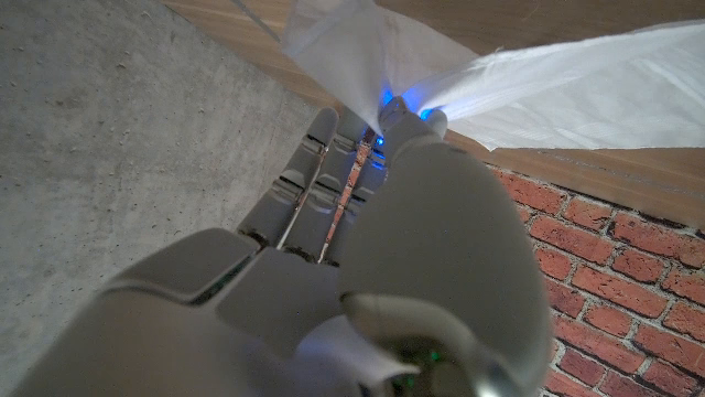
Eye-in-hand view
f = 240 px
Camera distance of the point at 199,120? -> Maybe 53.3 cm.
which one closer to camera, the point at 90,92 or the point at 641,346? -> The point at 90,92, it seems.
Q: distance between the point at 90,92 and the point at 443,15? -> Straight line: 50.9 cm.
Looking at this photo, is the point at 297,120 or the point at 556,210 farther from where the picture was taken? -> The point at 297,120 sits farther back.
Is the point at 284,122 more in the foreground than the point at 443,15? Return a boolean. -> false
